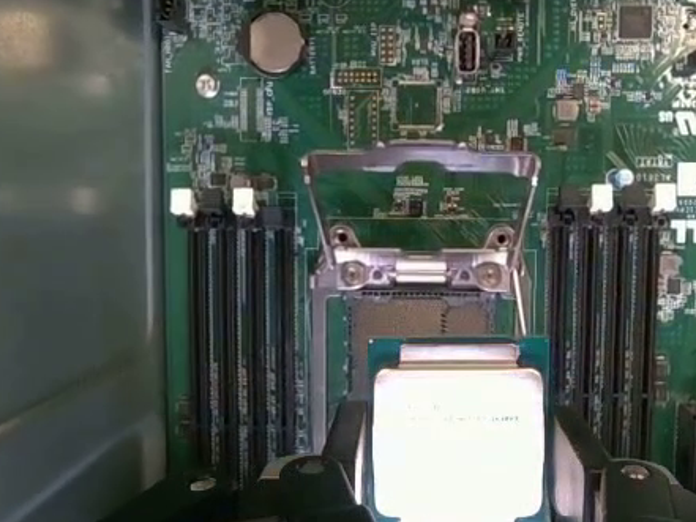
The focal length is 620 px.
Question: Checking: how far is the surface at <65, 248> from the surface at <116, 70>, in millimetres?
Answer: About 59mm

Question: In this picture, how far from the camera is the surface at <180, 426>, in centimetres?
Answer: About 23.0cm

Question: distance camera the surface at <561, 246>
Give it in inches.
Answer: About 8.1in

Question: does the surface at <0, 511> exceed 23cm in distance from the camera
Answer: No

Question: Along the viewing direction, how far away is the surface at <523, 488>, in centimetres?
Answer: About 13.8cm

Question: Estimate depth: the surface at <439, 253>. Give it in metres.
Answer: About 0.208m

